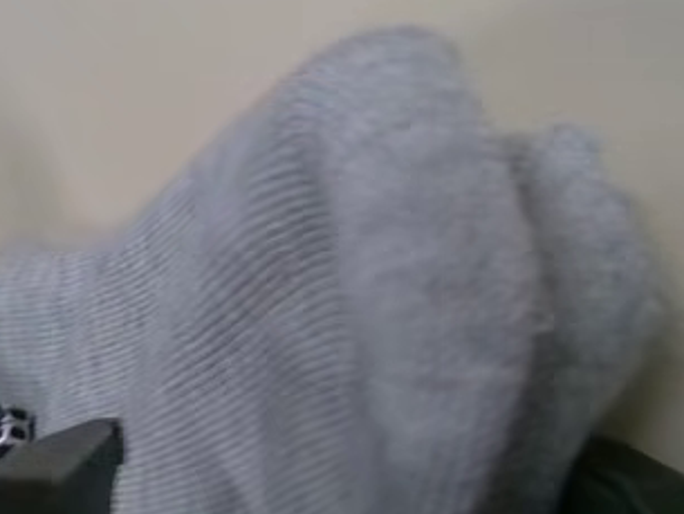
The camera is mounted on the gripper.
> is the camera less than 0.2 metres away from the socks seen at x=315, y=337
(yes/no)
yes
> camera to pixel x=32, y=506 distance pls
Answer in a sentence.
The range from the camera to pixel x=32, y=506 is 0.070 metres.
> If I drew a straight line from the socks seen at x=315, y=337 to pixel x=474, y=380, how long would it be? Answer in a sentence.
Measured point to point, the socks seen at x=315, y=337 and pixel x=474, y=380 are 0.029 metres apart.
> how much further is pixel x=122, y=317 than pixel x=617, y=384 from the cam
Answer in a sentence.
Compared with pixel x=617, y=384, pixel x=122, y=317 is farther from the lens by 0.058 metres.
